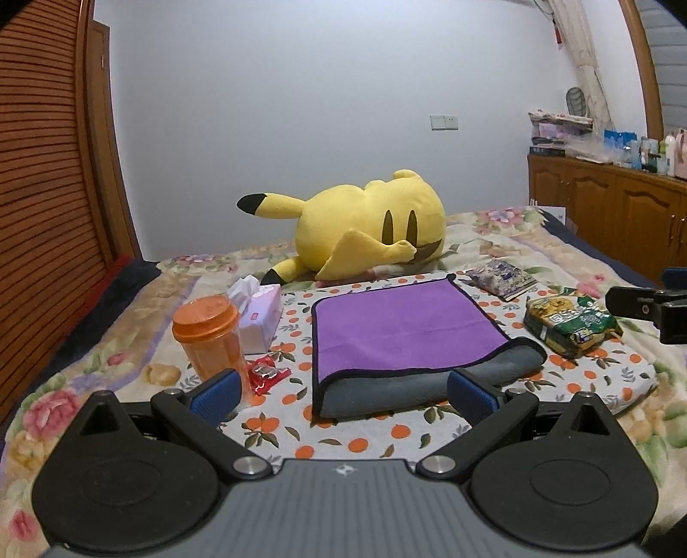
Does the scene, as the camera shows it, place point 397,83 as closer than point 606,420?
No

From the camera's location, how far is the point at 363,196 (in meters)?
0.782

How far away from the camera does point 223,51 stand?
4.361ft

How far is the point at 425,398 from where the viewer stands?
0.353 metres

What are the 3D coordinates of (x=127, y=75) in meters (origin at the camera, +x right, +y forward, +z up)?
(-1.384, 1.274, 1.400)

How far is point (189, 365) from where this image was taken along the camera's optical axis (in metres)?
0.485

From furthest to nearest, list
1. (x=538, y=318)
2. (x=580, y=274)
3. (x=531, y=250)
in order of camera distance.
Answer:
(x=531, y=250)
(x=580, y=274)
(x=538, y=318)

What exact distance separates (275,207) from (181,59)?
1.553 m

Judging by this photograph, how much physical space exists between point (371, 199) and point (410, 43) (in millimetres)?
1424

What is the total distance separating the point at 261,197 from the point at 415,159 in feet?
4.209

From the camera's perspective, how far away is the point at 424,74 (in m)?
1.497

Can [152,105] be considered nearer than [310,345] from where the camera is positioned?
No

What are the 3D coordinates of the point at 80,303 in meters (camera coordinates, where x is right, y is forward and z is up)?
(-0.720, 0.640, -0.017)

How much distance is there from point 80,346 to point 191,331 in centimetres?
45.3

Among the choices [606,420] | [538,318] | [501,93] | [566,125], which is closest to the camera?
[606,420]

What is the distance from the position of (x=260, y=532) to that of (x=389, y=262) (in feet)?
2.375

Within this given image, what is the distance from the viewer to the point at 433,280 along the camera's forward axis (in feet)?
2.203

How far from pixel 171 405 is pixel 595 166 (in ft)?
5.922

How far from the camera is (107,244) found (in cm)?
78.0

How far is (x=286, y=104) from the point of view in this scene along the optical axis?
1527 millimetres

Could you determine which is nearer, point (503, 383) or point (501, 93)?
point (503, 383)

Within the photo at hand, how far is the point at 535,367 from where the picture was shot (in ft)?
1.183

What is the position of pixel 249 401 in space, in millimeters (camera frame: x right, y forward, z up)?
(-127, 387, -136)
